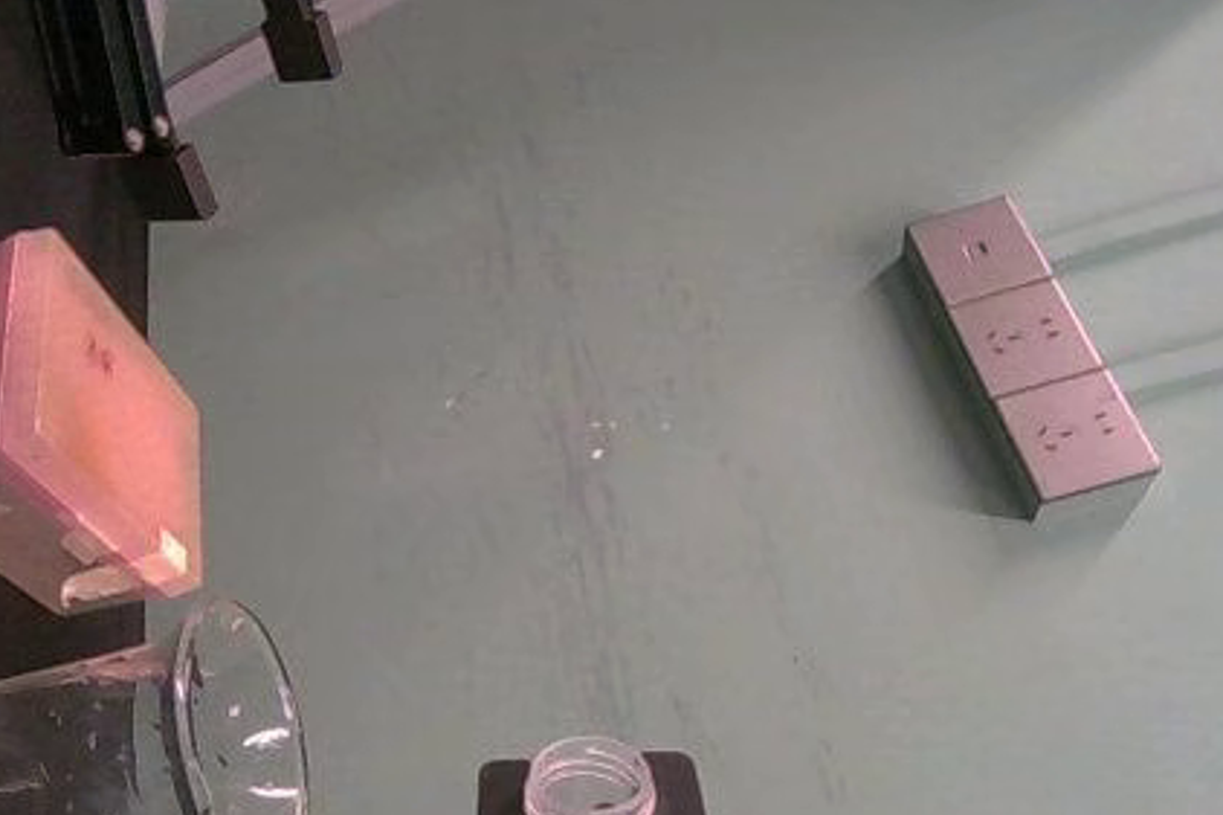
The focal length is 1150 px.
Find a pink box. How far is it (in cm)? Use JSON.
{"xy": [33, 427], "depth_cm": 33.2}
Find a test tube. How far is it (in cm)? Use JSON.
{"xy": [586, 784], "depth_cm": 15.2}
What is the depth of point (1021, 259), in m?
0.862
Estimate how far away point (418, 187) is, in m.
1.048
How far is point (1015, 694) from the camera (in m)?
0.736
